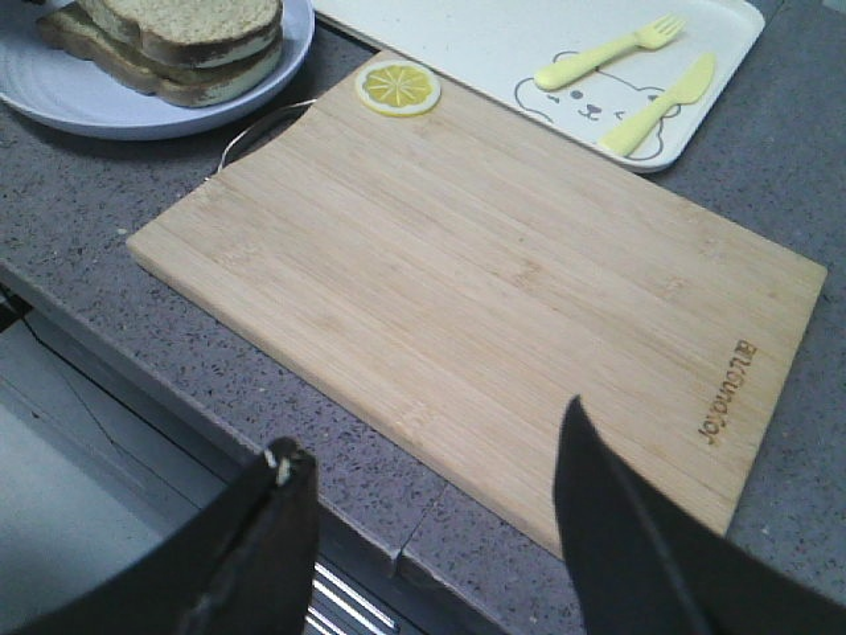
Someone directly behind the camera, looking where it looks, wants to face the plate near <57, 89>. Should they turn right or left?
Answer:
left
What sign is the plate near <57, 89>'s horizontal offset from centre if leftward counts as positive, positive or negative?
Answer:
positive
